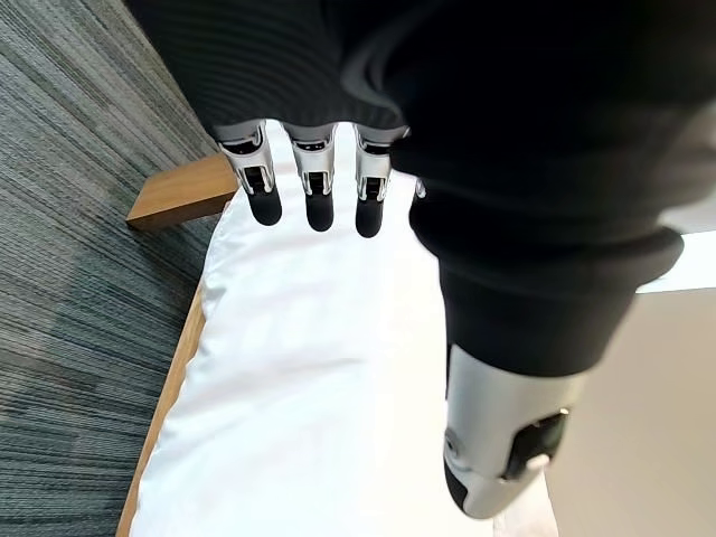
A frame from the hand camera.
Prompt: Depth check: is the point at 232,68 in front of the point at 105,493 from the camera's point of view? Reply YES or NO.
Response: YES.

Prompt: Depth check: is the point at 324,62 in front of the point at 88,515 from the camera's point of view? Reply YES or NO.
Response: YES.

Prompt: Depth check: is the point at 77,228 in front of the point at 354,324 from the camera's point of view? Reply YES or NO.
Response: NO.

Prompt: So how far is the point at 232,68 from the point at 88,515? Give it in inches. A rough figure will do.
Response: 39 inches.

Prompt: what depth is the point at 128,283 at
Give it in inches. A rough figure will do.
Response: 34 inches.

Prompt: dist the point at 105,493 to the point at 354,324? Give it in inches. A rough figure will do.
Response: 30 inches.

